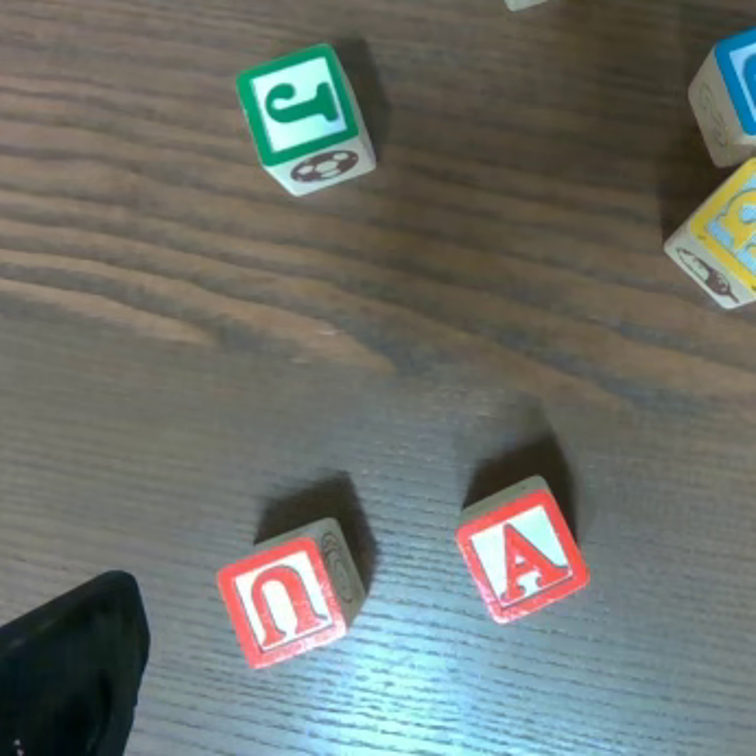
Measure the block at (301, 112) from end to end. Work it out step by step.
Actual size ≈ 3.9 cm
Edges: (282, 57), (328, 187)
Apparent size = √((328 - 282)² + (187 - 57)²) = 138 px
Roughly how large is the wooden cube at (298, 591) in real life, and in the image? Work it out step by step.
Actual size ≈ 3.7 cm
Edges: (230, 619), (354, 569)
Apparent size = √((354 - 230)² + (619 - 569)²) = 134 px
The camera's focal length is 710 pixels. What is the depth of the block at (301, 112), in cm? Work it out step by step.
Depth = focal length × actual size / apparent size = 710 × 3.9 / 138 = 20.1 cm
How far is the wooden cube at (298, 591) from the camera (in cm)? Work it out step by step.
Depth = focal length × actual size / apparent size = 710 × 3.7 / 134 = 19.6 cm
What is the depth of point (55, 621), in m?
0.079
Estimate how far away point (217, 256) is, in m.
0.233
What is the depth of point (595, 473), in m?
0.229
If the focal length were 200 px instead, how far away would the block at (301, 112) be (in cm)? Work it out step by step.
Depth = focal length × actual size / apparent size = 200 × 3.9 / 138 = 5.7 cm
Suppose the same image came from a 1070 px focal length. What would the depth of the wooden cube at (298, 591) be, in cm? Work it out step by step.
Depth = focal length × actual size / apparent size = 1070 × 3.7 / 134 = 29.5 cm
